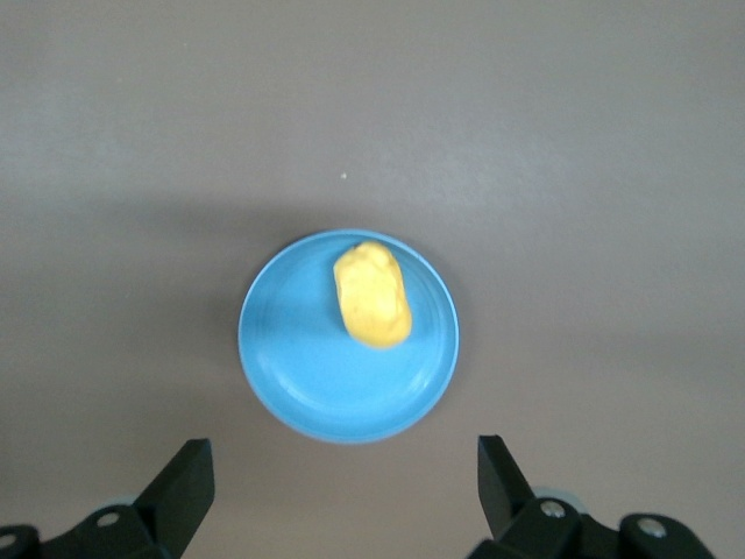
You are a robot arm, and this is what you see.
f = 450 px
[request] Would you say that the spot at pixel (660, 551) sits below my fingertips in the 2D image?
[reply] Yes.
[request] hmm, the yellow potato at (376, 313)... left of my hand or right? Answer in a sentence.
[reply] For alignment with the yellow potato at (376, 313), the direction of travel is right.
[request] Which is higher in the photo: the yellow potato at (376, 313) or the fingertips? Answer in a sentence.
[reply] In the photo, the yellow potato at (376, 313) appears higher than the fingertips.
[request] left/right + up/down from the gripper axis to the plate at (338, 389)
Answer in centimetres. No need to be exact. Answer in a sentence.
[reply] Aligning the claw with the plate at (338, 389) in the end effector's frame takes 2 cm to the left and 7 cm down.
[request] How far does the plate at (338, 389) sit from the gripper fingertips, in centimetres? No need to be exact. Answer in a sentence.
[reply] The plate at (338, 389) lies roughly 26 cm from the fingertips.
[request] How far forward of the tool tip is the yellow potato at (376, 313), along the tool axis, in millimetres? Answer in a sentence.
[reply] Along where the gripper points, the separation between its tips and the yellow potato at (376, 313) is 208 mm.
